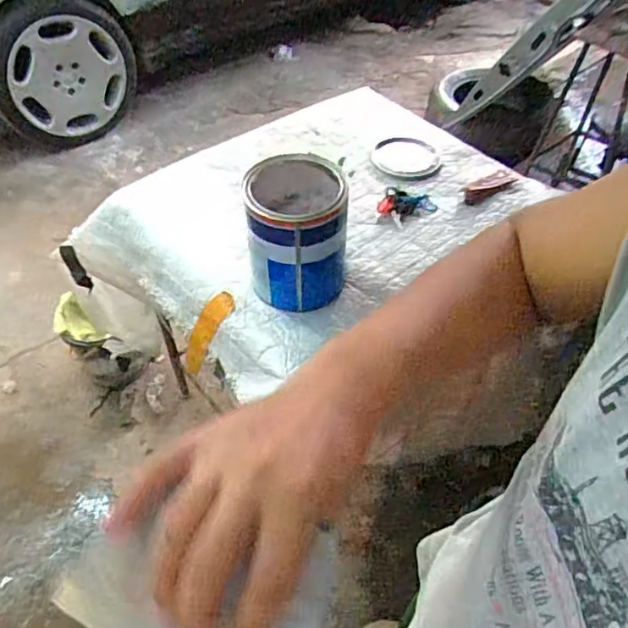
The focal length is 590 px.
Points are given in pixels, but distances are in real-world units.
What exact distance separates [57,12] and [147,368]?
5.333 ft

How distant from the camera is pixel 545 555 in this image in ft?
1.094

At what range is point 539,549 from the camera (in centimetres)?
33.7

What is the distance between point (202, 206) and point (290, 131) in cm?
30.2

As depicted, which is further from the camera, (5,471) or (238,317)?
(5,471)

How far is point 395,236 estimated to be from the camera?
1.145 metres

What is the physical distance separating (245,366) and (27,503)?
0.988 metres

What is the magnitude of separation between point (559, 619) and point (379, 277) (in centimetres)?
78.9

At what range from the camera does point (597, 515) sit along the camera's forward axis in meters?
0.300

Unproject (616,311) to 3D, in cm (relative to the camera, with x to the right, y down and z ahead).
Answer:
(17.2, -0.1, 33.7)

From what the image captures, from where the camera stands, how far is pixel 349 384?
347 mm

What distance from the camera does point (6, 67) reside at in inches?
97.55

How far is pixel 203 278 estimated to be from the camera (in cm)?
109.5

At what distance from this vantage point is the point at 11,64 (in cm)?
248.7

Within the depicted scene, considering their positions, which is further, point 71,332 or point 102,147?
point 102,147

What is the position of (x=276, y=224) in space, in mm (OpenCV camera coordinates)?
(-56, -132, 881)

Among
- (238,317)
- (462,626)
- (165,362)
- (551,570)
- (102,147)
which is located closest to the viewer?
(551,570)

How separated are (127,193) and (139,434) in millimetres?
791

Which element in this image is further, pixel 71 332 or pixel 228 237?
pixel 71 332

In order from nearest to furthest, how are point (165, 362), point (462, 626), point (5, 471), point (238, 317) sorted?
point (462, 626) < point (238, 317) < point (5, 471) < point (165, 362)

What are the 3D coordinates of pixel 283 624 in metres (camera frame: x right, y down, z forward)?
(-0.015, 0.153, 0.292)

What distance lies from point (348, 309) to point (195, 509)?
2.391 feet

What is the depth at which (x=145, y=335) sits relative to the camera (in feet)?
5.286
